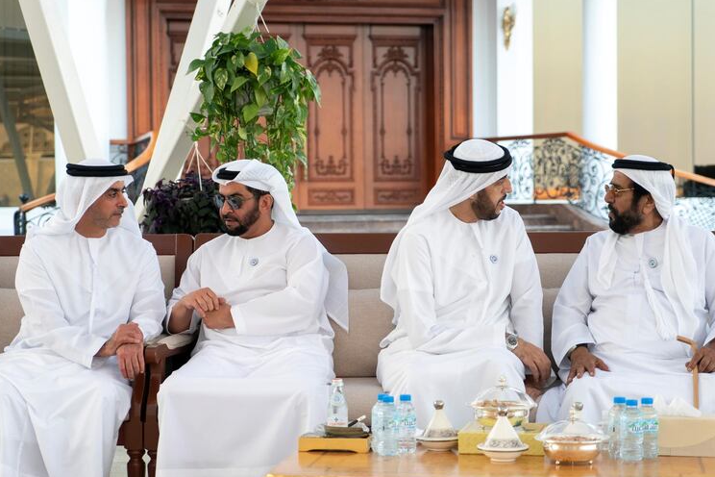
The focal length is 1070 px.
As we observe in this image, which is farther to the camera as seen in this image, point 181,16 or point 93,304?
point 181,16

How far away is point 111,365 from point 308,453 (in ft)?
4.35

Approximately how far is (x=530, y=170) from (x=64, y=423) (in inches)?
329

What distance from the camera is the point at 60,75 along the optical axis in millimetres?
6677

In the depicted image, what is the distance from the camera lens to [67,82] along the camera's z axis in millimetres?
6697

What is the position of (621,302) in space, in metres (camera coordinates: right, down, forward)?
(1.08, 0.26, 4.38)

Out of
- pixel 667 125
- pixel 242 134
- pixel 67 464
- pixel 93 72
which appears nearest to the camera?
pixel 67 464

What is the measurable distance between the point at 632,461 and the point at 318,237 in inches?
87.7

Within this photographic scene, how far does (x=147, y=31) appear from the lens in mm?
11636

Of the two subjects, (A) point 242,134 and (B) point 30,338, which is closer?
(B) point 30,338

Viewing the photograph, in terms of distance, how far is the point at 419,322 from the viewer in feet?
14.1

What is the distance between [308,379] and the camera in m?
4.05

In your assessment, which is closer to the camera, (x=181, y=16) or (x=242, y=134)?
(x=242, y=134)

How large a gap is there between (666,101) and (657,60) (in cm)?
55

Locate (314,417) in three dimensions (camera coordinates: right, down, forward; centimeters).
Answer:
(-16, 66, 398)

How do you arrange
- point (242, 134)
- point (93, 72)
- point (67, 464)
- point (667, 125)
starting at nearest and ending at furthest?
1. point (67, 464)
2. point (242, 134)
3. point (93, 72)
4. point (667, 125)

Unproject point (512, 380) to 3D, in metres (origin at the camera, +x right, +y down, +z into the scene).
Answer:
(0.58, 0.53, 4.01)

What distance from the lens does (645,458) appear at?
120 inches

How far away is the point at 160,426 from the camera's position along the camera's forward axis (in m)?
3.98

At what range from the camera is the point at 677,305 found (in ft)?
14.1

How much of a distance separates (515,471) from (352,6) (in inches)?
376

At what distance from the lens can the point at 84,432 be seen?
3.94 metres

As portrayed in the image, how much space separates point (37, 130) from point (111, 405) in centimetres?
768
